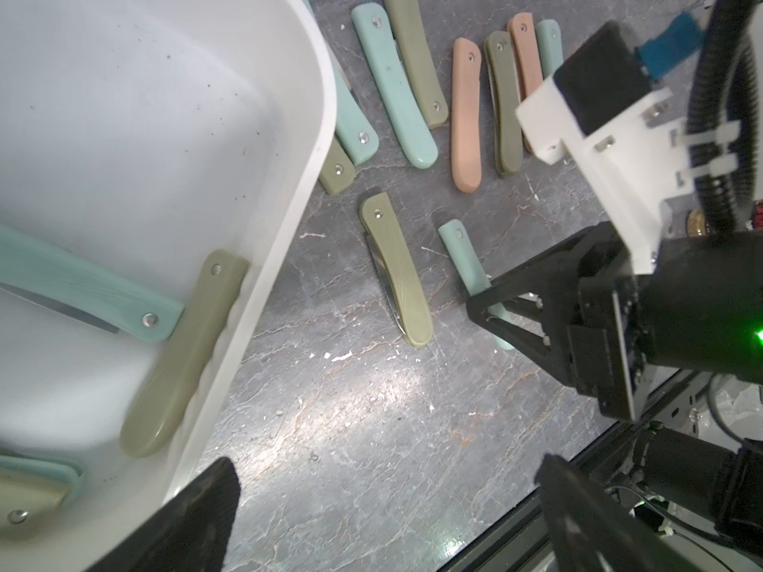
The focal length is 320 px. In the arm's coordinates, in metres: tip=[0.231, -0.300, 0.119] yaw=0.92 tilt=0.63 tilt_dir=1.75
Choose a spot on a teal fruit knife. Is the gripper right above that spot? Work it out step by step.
Teal fruit knife: pixel (57, 277)
Where the gripper would land: (305, 374)
Gap right in the picture ≈ -0.111 m
Gap up in the picture ≈ 0.055 m
Picture right, in the arm's axes = (cos(yaw), sin(yaw)) = (cos(0.92), sin(0.92)) = (0.606, 0.796)
Picture up, in the arm's axes = (-sin(yaw), cos(yaw)) = (-0.796, 0.606)
Move = gap right × picture right + gap up × picture up = -0.111 × (0.606, 0.796) + 0.055 × (-0.796, 0.606) = (-0.111, -0.055) m
New position = tip + move = (0.231, -0.300) + (-0.111, -0.055) = (0.120, -0.355) m
Length of the move = √((-0.111)² + (-0.055)²) = 0.124 m
Lined up (within 0.02 m)? 0.124 ≥ 0.02, so no
